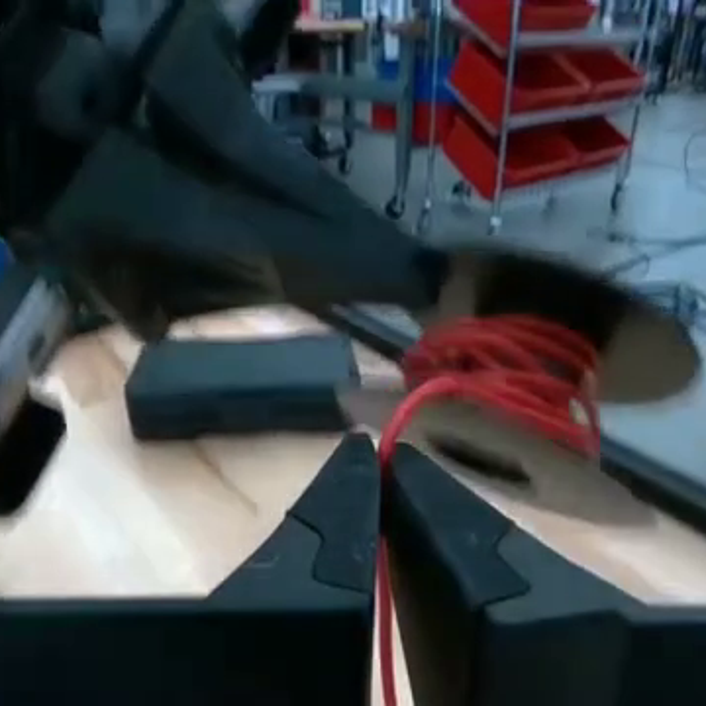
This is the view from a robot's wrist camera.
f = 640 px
1. Exercise: find the lateral displacement from the fingertips to the black case at (206, 385). I need it in mm.
87 millimeters to the left, more or less.
2. Does the TCP fall short of the black case at (206, 385) after 680 millimeters along its heading? (Y/N)
N
